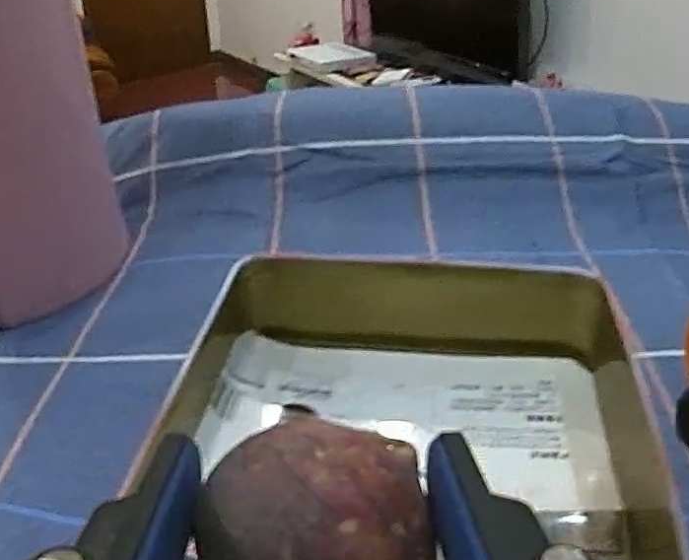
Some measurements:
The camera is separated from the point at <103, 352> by 10.6 inches.
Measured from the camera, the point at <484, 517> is 3.5 inches away.
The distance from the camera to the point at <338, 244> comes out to 13.6 inches.
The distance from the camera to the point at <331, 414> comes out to 9.1 inches.
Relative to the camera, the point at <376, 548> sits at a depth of 3.6 inches.
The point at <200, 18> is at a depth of 160.7 inches.
